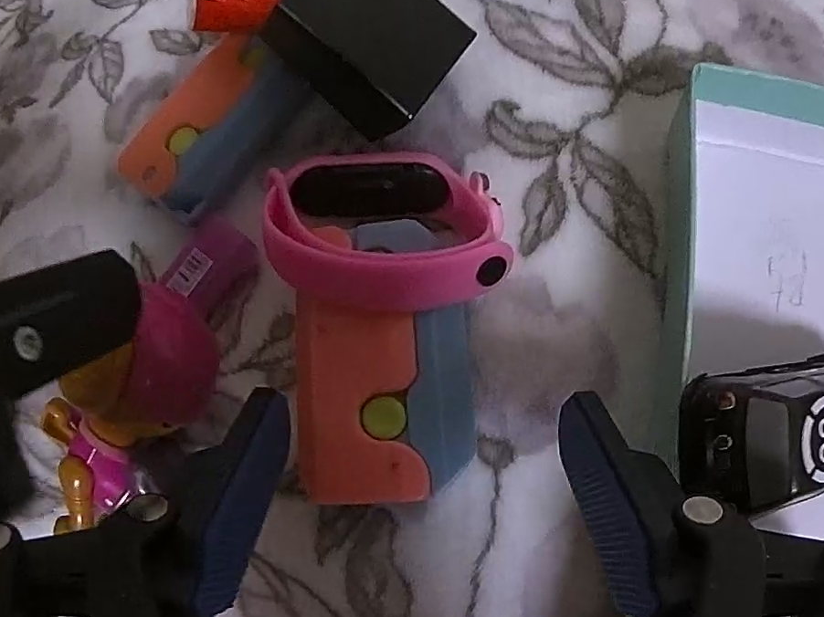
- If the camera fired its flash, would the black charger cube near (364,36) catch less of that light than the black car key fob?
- yes
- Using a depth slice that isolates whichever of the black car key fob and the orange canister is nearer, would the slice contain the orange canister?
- no
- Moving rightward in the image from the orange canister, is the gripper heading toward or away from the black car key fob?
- toward
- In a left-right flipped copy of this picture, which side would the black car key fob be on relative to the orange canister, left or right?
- left
